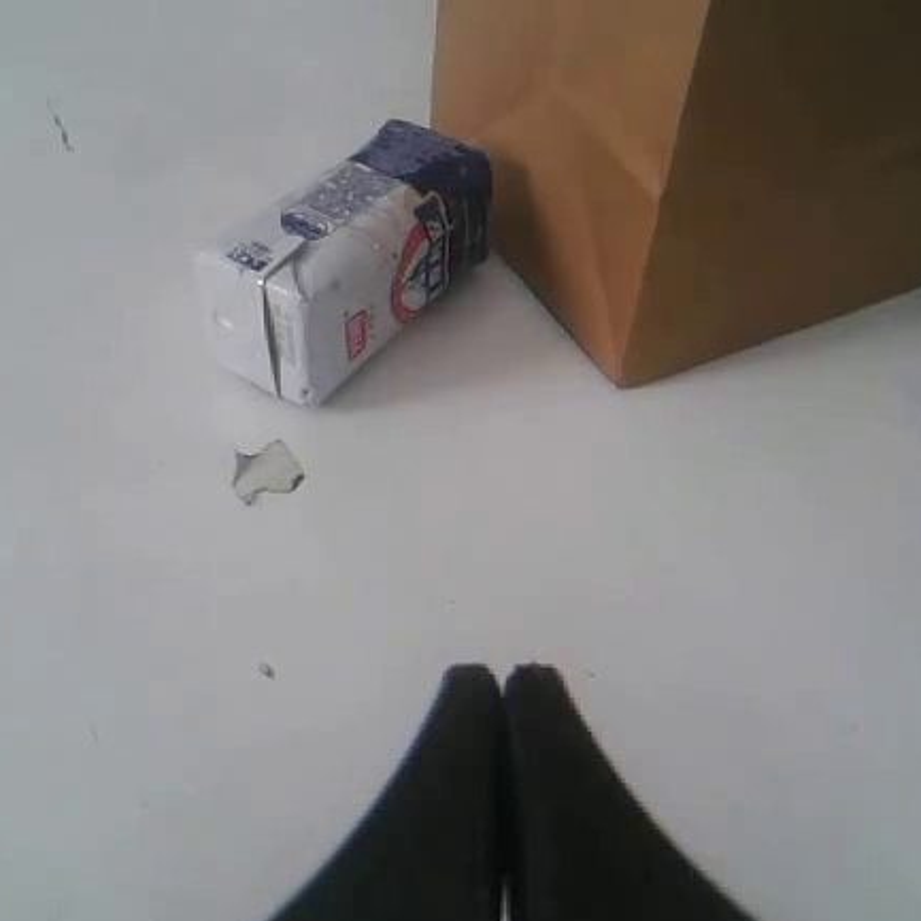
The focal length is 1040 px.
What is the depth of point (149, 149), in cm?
43.2
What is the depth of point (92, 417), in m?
0.320
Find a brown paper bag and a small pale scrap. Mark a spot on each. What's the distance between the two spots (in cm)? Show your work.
Brown paper bag: at (732, 171), depth: about 29.5 cm
Small pale scrap: at (269, 469), depth: about 31.0 cm
Gap in the image plane: about 15.8 cm
Depth gap = 31.0 - 29.5 = 1.5 cm
Straight-line distance = sqrt(gap in the image plane^2 + depth gap^2) = sqrt(15.8^2 + 1.5^2) = 15.9 cm
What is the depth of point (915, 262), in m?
0.384
